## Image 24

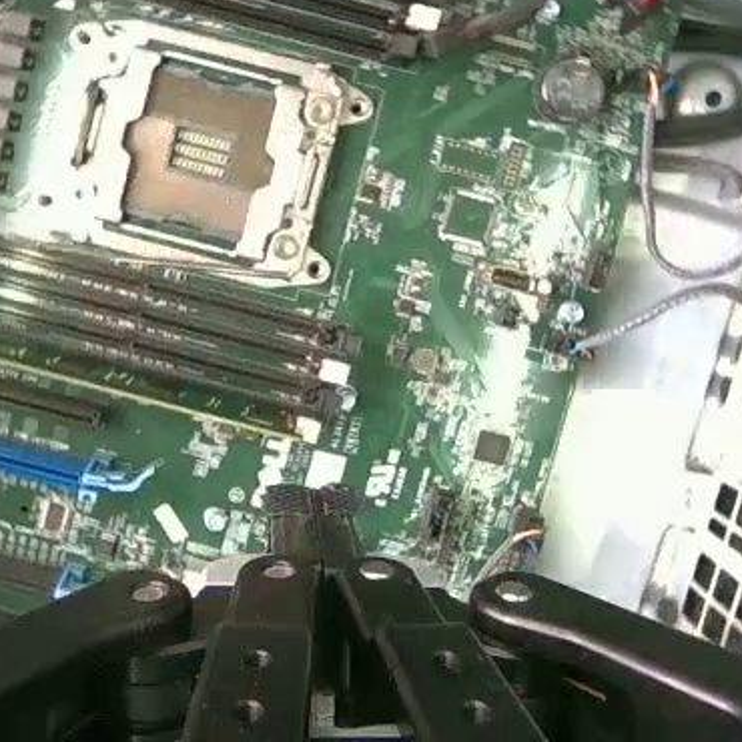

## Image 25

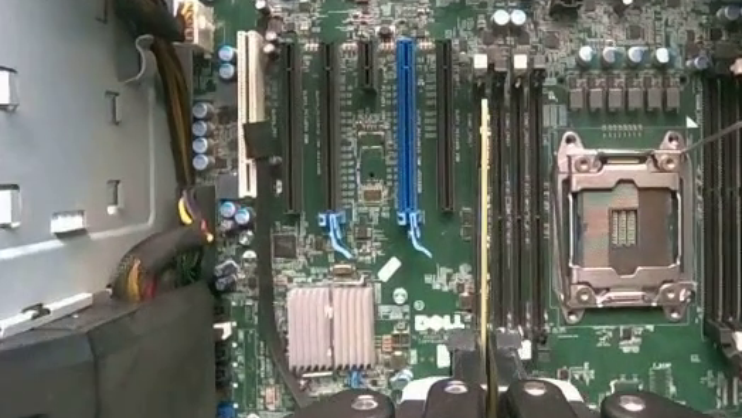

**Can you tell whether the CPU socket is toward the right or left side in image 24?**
left

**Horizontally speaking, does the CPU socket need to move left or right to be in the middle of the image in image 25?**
left

